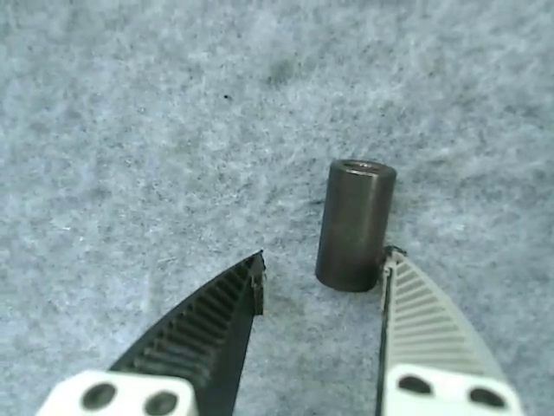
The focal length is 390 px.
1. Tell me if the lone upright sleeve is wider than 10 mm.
Yes
